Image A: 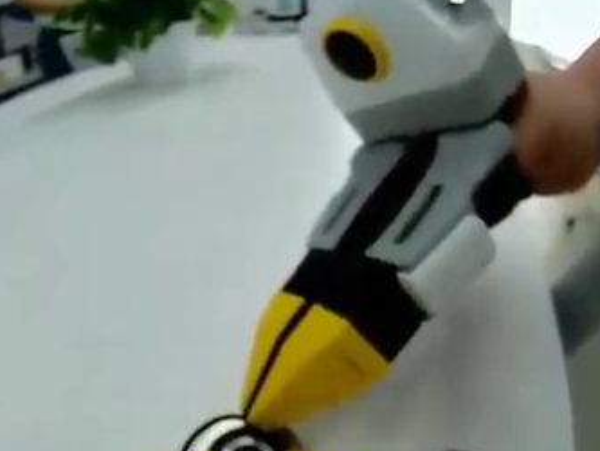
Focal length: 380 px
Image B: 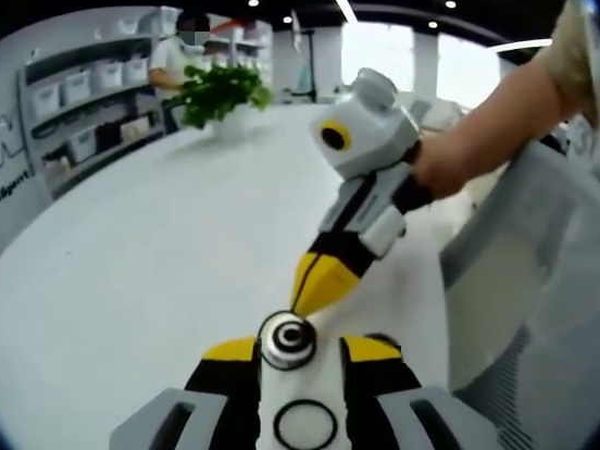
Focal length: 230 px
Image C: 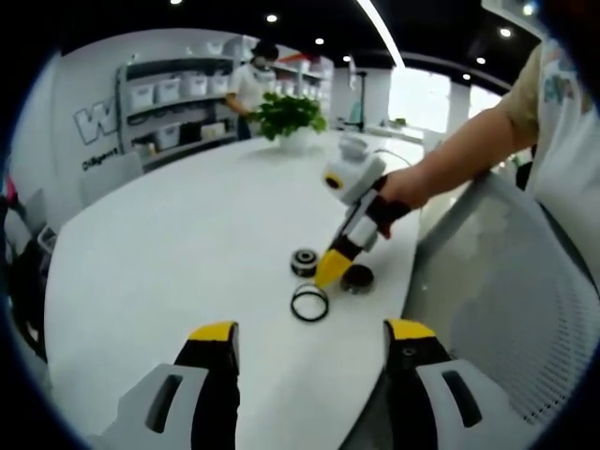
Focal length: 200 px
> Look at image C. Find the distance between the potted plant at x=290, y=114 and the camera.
About 76.3 centimeters
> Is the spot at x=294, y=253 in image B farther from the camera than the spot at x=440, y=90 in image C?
No
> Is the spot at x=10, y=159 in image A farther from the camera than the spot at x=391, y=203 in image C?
Yes
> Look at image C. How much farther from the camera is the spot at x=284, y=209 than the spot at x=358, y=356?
About 25.5 centimeters
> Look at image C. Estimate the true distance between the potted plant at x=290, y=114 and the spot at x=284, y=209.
About 56.9 centimeters
